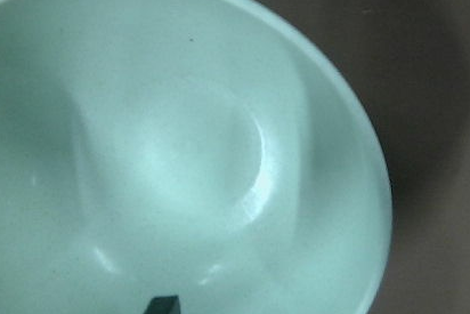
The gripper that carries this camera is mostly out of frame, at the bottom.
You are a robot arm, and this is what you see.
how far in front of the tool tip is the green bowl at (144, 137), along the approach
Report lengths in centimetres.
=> 3 centimetres
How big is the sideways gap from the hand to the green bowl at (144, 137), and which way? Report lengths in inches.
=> 3 inches to the left
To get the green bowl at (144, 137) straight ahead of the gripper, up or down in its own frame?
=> up
